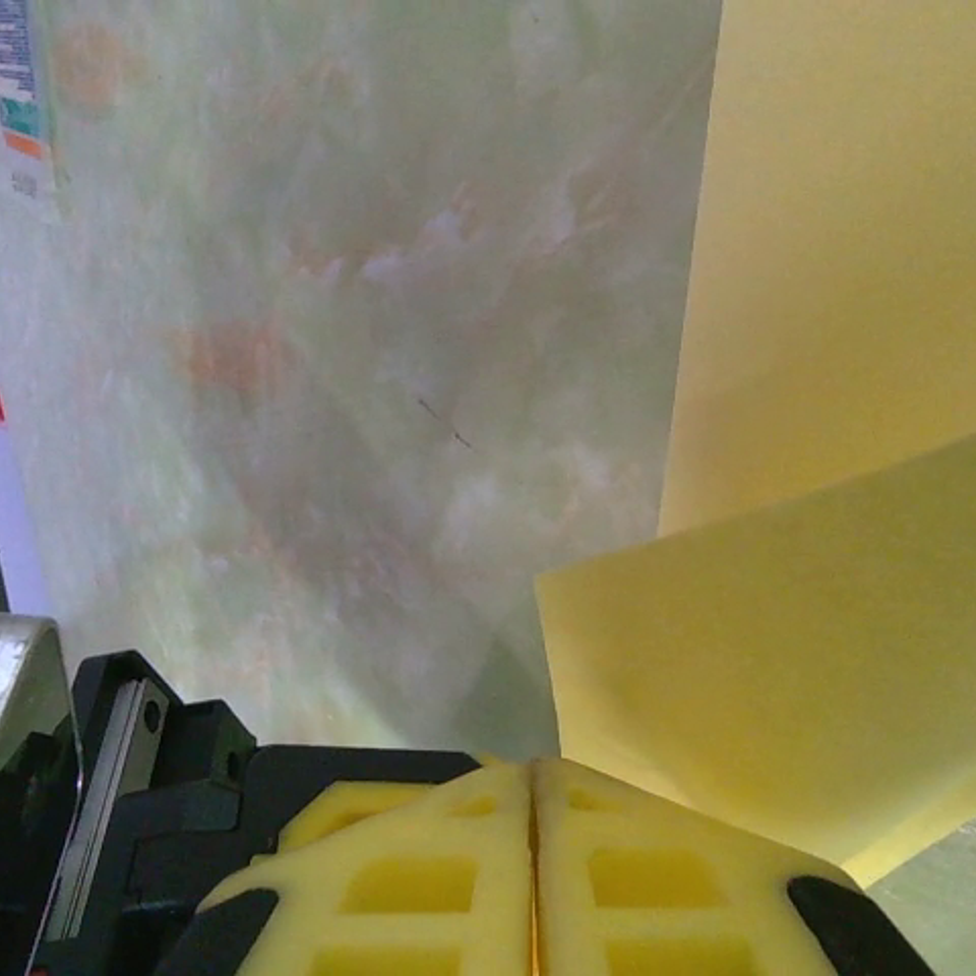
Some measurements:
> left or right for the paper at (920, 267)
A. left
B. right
B
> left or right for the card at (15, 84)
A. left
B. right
A
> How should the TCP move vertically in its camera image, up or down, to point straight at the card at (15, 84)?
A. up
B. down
A
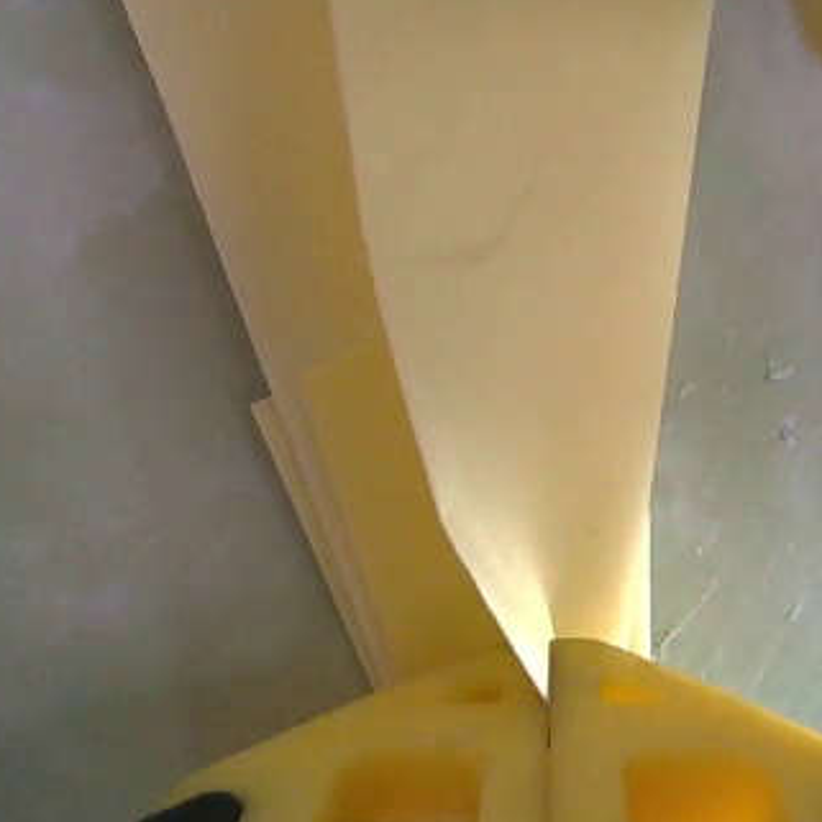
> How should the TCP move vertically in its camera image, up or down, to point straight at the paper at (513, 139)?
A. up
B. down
A
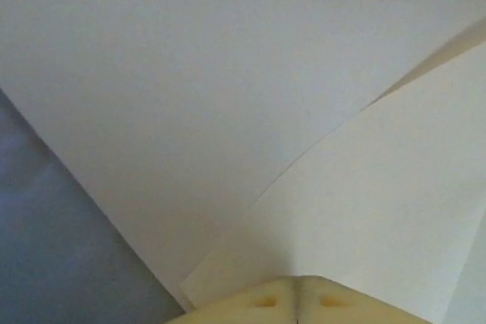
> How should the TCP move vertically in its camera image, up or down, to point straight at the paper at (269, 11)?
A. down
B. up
B
